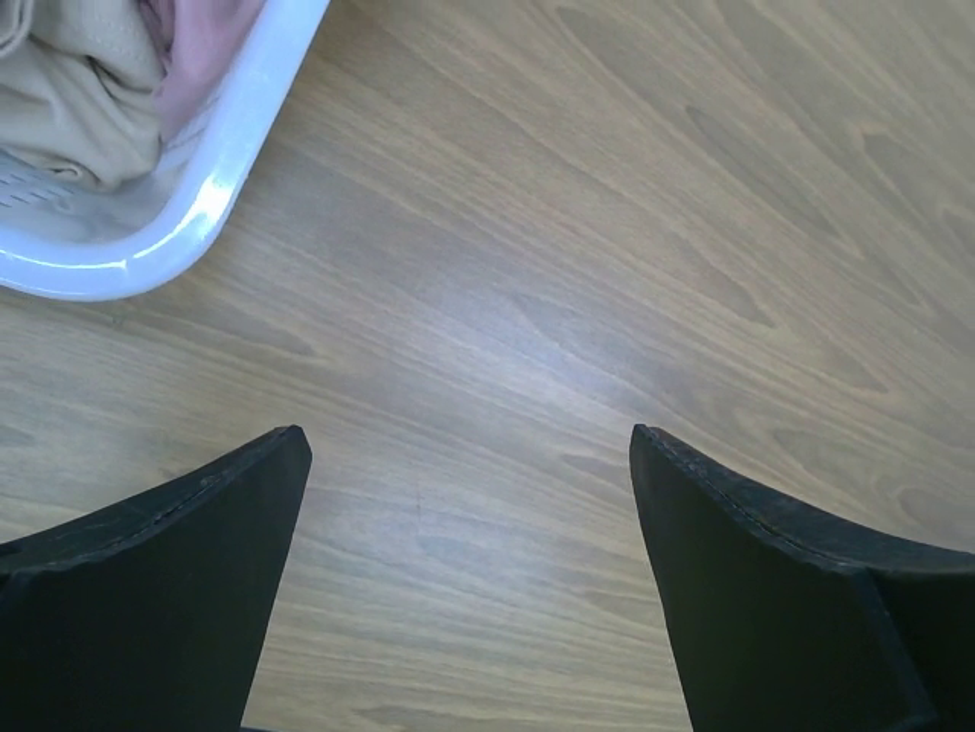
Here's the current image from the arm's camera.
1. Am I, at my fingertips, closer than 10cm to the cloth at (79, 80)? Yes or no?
No.
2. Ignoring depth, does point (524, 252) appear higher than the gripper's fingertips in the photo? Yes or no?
Yes.
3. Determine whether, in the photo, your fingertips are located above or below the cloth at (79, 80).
Below.
